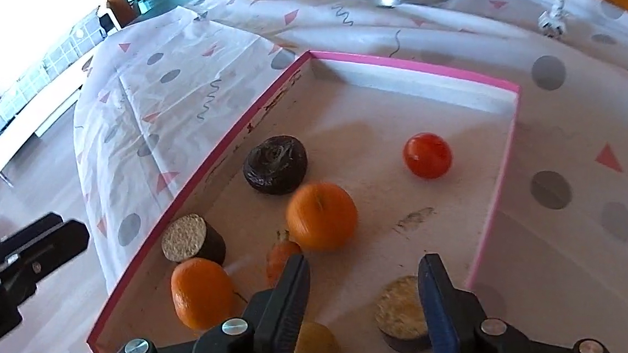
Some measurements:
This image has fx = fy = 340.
Scanning the image from left to right, is the red tomato at (427,156) passed before the orange at (321,216)?
No.
If the orange at (321,216) should be pushed away from the red tomato at (427,156), do the fingers go on its right or left side in the camera image?
Right.
